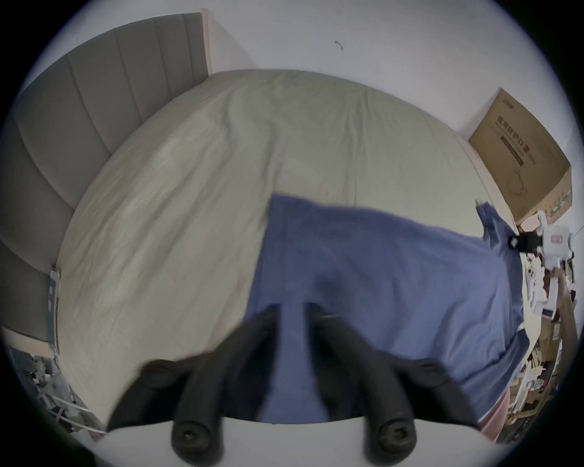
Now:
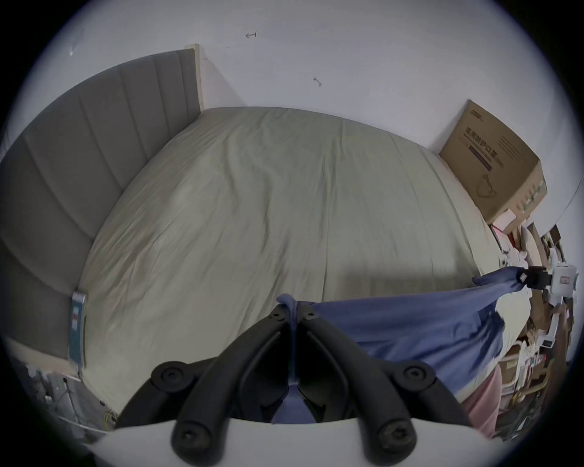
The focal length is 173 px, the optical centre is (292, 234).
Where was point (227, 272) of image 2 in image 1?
[200, 246]
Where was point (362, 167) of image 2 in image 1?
[394, 131]
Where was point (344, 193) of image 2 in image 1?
[375, 154]
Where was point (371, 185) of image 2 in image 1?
[406, 150]
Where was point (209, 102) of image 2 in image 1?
[218, 65]
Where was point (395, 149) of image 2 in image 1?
[426, 123]
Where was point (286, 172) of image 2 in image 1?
[300, 123]
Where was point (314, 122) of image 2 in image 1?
[335, 84]
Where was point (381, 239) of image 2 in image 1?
[424, 217]
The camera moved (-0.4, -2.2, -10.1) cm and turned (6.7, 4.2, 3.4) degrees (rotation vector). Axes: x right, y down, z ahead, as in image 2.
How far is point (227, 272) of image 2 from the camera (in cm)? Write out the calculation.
Match in image 1: (200, 246)
Lens distortion: too large to triangulate
Depth by eye ≈ 25.7 cm
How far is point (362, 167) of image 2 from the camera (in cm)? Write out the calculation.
Match in image 1: (394, 131)
Lens distortion: too large to triangulate
Depth by eye ≈ 47.3 cm
